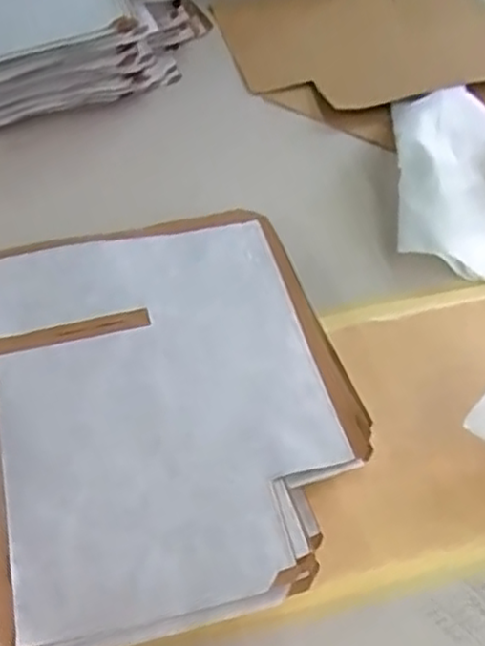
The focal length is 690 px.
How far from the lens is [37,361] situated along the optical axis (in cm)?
39.0

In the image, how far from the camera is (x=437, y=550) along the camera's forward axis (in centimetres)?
36.0

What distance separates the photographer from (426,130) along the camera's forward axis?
0.516m

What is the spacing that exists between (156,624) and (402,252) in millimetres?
290

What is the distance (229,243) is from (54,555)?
0.736 ft

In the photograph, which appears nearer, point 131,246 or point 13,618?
point 13,618

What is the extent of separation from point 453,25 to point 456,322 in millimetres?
314

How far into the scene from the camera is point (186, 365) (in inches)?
15.50

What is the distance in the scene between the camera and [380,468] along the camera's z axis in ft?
1.281

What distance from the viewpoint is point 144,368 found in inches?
15.41

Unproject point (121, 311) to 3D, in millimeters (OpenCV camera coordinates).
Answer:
(-72, -6, 408)

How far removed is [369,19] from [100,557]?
0.523 metres

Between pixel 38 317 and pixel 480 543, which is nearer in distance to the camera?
pixel 480 543

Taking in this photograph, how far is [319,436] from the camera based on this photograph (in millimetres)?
366

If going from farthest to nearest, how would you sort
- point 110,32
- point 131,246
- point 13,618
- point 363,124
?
point 363,124 > point 110,32 > point 131,246 > point 13,618

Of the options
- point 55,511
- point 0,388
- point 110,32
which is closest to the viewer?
point 55,511

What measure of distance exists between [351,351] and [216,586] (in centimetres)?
17.6

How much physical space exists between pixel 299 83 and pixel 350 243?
179mm

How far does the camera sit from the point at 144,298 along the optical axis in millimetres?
416

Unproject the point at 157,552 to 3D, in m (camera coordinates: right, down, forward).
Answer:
(-0.042, 0.113, 0.331)

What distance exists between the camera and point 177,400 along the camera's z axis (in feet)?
1.253

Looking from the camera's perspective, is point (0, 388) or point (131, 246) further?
point (131, 246)

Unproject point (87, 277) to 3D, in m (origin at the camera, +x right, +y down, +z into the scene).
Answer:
(-0.095, -0.028, 0.422)
